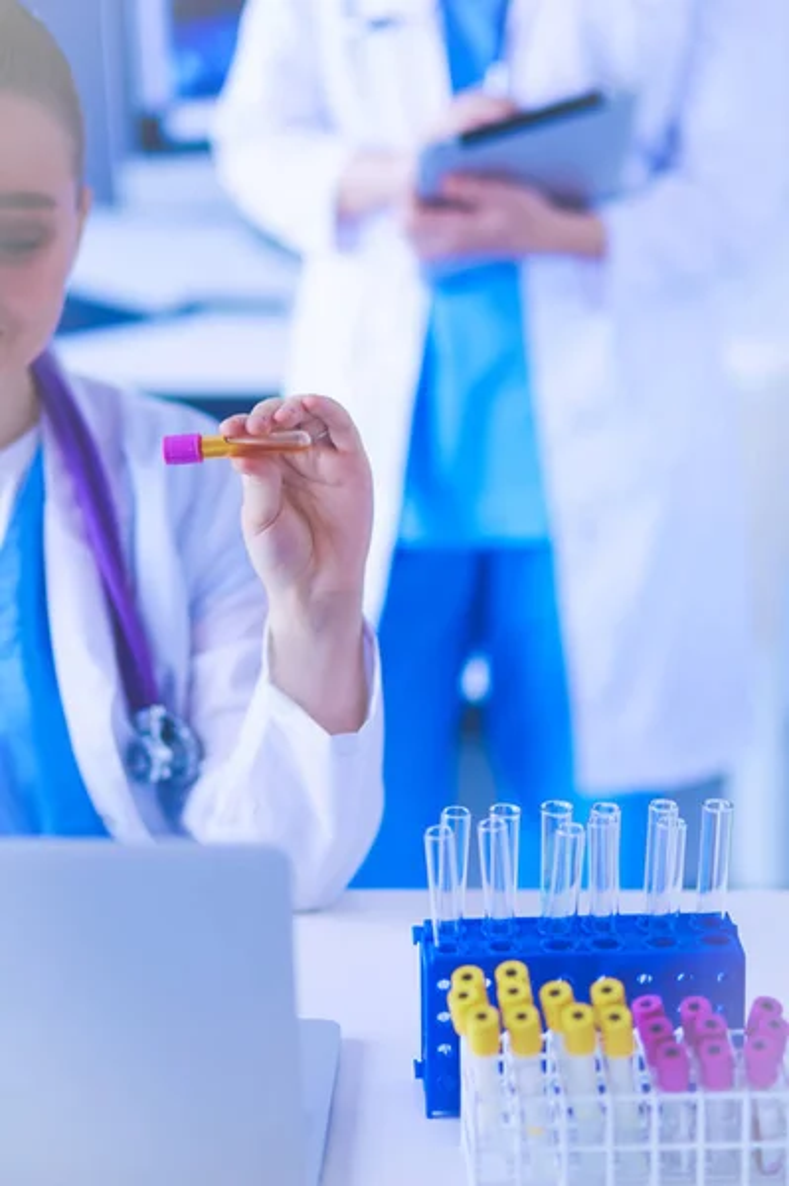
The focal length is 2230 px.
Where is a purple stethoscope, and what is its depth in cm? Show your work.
Location: (147, 712)
Edges: (48, 352), (178, 811)
Apparent span = sqrt((178 - 48)**2 + (811 - 352)**2) = 477 px
Physical span ~ 33.4 cm
Distance from the camera = focal length * physical span / apparent span = 2230 * 33.4 / 477 = 156.1 cm
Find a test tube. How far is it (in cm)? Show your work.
Location: (495, 874)
Edges: (491, 817), (501, 933)
Apparent span = sqrt((501 - 491)**2 + (933 - 817)**2) = 116 px
Physical span ~ 6.7 cm
Distance from the camera = focal length * physical span / apparent span = 2230 * 6.7 / 116 = 128.8 cm
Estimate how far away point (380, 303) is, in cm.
189.2
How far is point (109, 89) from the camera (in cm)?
182.5
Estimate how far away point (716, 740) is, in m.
2.053
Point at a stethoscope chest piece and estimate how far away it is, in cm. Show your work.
Location: (163, 752)
Edges: (149, 708), (173, 805)
Apparent span = sqrt((173 - 149)**2 + (805 - 708)**2) = 100 px
Physical span ~ 6.9 cm
Distance from the camera = focal length * physical span / apparent span = 2230 * 6.9 / 100 = 153.9 cm
